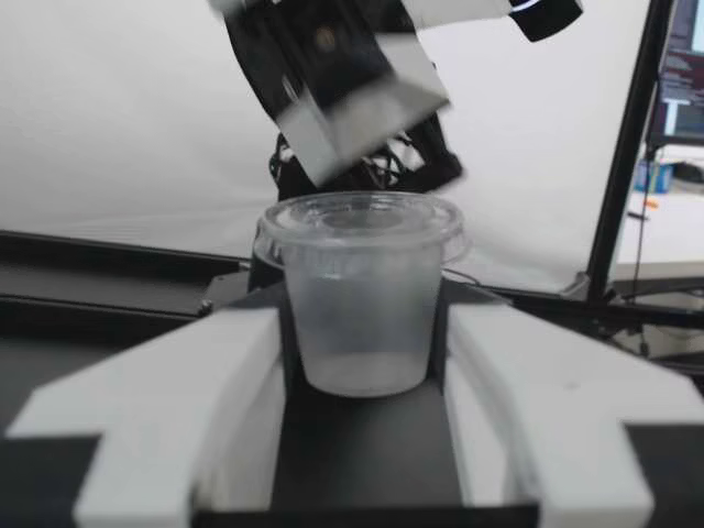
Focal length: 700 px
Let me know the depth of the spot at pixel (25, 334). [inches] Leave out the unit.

21.5

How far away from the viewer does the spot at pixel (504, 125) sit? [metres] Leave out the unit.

0.787

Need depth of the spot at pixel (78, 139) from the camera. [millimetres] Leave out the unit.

808

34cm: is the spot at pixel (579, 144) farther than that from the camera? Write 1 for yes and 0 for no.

1

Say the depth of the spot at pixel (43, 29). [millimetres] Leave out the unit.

756

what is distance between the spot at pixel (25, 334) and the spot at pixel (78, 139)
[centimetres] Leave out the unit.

33.7

